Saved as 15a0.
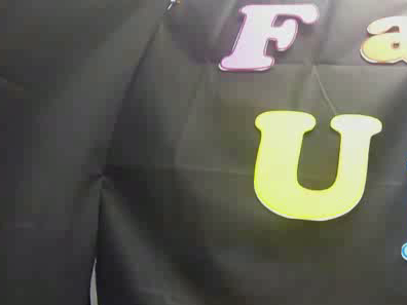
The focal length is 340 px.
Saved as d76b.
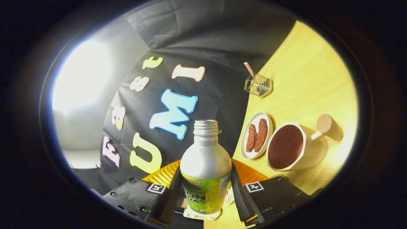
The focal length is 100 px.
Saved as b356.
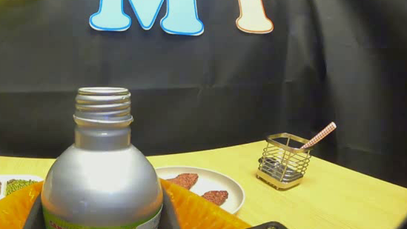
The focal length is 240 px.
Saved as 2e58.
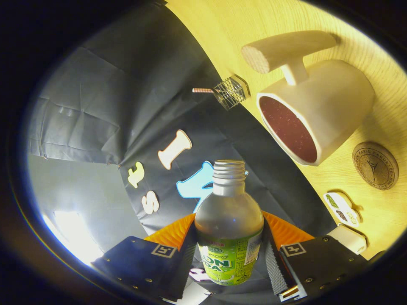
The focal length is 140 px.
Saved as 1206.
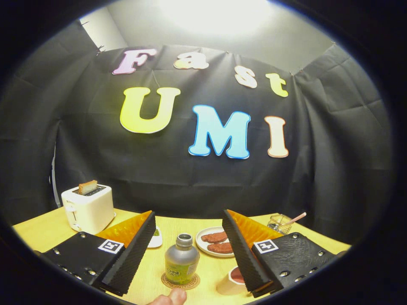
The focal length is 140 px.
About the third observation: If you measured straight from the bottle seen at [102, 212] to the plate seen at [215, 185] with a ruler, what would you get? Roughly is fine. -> 344 mm
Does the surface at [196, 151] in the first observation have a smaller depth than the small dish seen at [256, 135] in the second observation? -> No
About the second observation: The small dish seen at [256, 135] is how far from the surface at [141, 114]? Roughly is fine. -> 753 mm
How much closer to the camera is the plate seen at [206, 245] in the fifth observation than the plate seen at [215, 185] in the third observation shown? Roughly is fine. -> 107 mm
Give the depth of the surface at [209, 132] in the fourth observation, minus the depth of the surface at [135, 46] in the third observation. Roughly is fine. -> 188 mm
